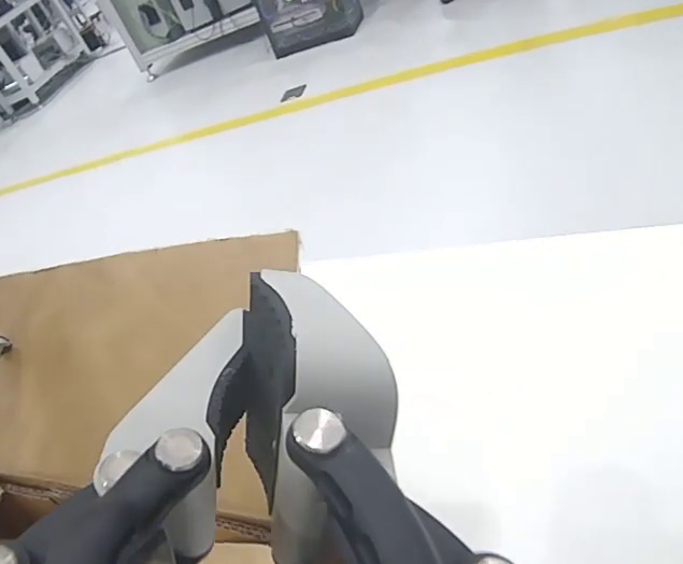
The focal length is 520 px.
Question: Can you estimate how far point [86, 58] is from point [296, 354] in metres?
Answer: 5.54 m

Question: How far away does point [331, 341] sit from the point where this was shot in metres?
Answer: 0.10 m

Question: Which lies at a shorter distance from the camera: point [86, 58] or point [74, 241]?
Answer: point [74, 241]

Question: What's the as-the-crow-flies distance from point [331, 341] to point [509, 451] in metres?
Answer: 0.29 m

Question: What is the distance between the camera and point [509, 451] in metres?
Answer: 0.35 m

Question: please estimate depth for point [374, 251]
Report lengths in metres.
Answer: 1.50 m

